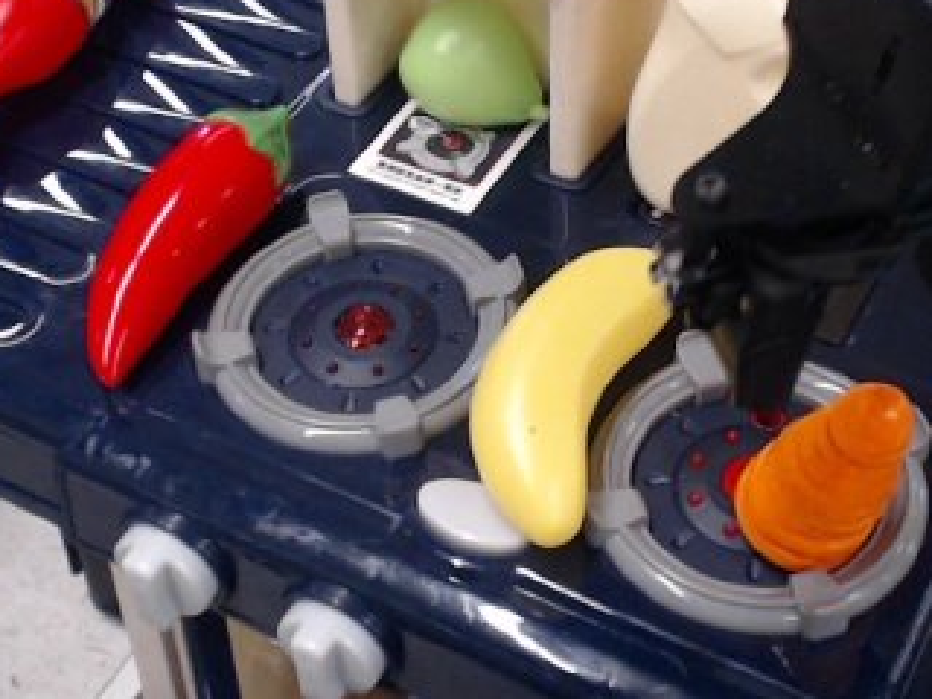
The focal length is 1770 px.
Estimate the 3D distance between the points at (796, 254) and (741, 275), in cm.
1.0
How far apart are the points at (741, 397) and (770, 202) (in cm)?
5.5
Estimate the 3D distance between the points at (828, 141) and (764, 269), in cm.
2.4
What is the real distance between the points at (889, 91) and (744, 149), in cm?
2.6
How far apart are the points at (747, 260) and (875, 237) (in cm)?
3.0
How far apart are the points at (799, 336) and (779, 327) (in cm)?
0.8
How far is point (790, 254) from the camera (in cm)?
30.6
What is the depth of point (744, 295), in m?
0.307
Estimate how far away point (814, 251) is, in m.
0.315
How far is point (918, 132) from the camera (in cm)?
28.9
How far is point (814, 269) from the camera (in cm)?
30.9
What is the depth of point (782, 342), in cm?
31.7
